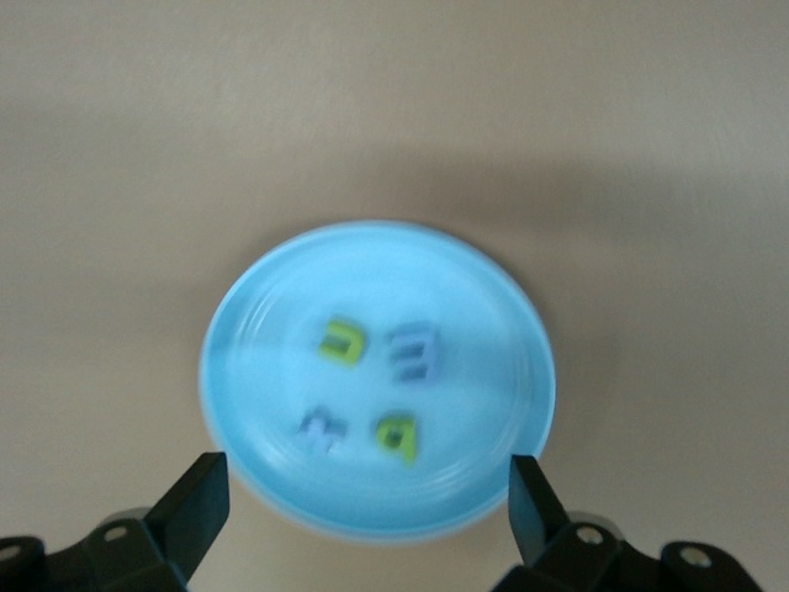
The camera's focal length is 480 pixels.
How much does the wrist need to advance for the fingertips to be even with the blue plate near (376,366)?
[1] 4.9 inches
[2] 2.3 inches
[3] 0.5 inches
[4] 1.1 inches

1

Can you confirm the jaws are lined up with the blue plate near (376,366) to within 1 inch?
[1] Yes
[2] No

1

